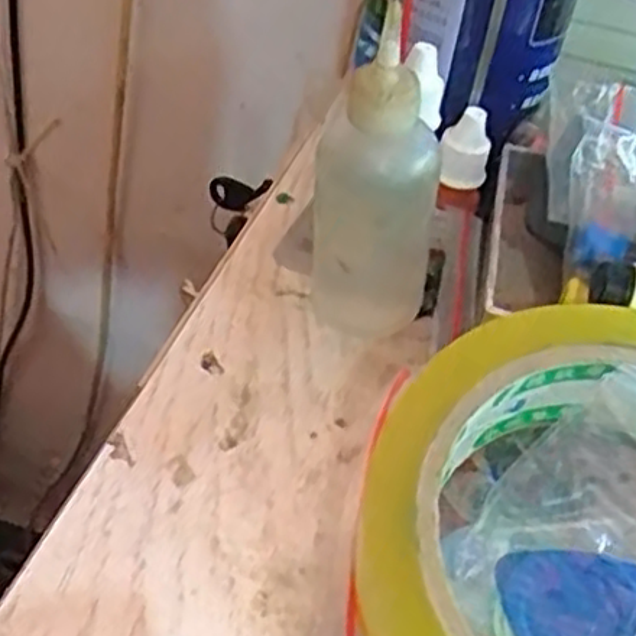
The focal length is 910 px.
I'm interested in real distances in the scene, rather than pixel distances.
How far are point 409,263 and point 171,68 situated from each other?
1.294 ft

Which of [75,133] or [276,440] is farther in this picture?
[75,133]

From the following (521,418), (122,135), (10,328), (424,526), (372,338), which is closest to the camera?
(424,526)

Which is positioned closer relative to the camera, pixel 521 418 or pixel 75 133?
pixel 521 418

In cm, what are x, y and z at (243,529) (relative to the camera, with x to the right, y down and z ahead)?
(-1.9, 5.3, 23.1)

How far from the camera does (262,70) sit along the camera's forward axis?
1.976 ft

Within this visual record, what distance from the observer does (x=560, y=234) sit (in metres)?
0.260

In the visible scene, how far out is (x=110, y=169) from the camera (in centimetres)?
69.3

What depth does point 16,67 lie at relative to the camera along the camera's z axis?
65.3cm

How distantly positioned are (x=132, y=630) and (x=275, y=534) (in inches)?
1.66

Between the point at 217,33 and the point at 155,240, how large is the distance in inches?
7.31

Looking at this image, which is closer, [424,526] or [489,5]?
[424,526]

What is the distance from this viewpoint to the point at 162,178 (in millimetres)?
682

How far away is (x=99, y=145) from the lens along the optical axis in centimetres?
68.1

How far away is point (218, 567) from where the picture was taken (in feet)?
0.733

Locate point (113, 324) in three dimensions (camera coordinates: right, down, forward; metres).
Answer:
(-0.178, 0.006, 0.794)

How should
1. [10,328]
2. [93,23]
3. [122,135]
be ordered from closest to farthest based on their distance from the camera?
[93,23] < [122,135] < [10,328]

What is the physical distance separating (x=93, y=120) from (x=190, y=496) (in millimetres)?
487

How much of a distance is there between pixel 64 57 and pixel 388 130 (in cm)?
46.0

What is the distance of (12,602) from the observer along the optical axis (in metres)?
0.211

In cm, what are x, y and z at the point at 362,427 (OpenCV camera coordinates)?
(1.3, 3.1, 26.1)

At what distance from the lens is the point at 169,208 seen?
697 millimetres

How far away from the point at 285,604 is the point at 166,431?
0.062 m
